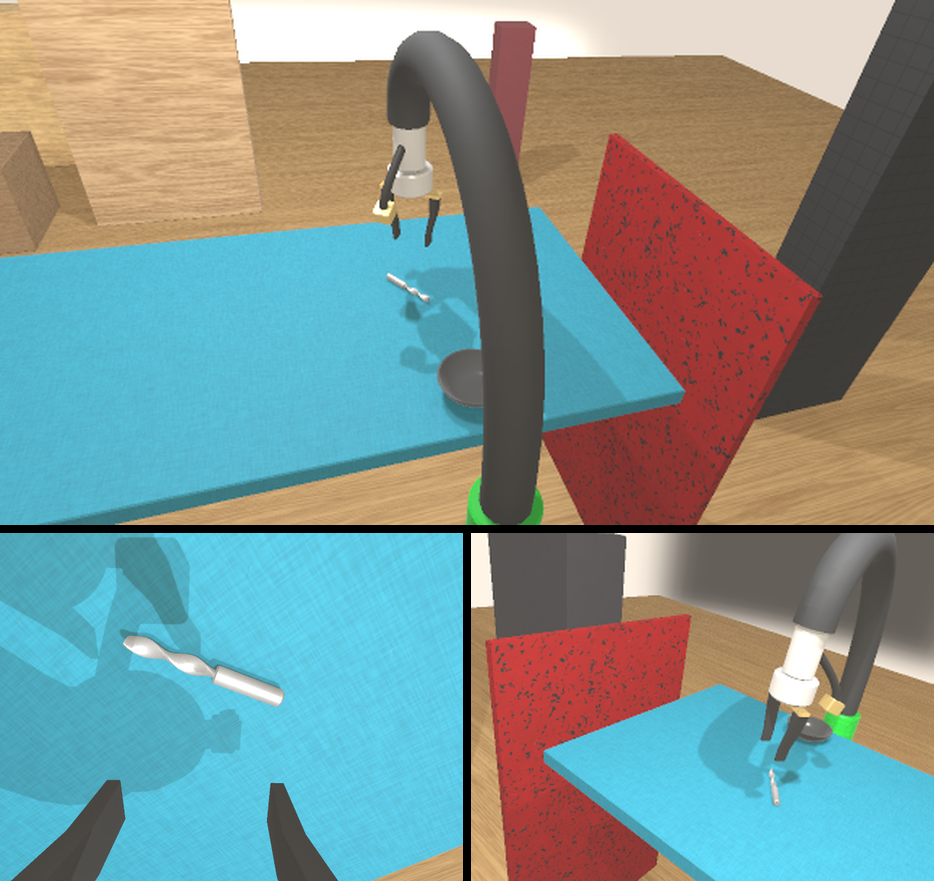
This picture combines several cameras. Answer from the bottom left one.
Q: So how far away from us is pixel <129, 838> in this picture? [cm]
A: 23.6
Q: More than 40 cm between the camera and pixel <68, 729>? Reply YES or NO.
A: NO
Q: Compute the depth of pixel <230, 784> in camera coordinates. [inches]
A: 8.4
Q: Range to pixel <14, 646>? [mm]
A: 174
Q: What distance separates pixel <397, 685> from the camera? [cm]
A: 18.0
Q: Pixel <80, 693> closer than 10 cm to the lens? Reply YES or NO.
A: NO
